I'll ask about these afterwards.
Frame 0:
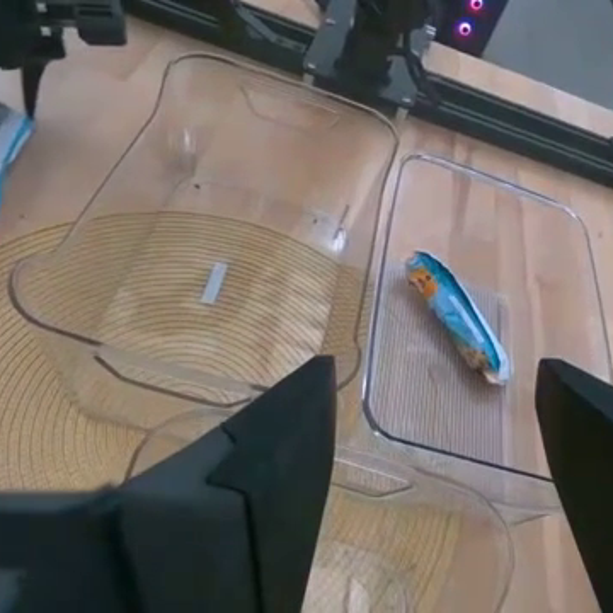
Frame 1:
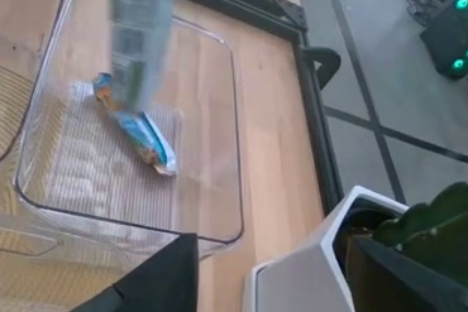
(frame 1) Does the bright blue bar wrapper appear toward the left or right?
left
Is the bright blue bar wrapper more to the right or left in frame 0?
right
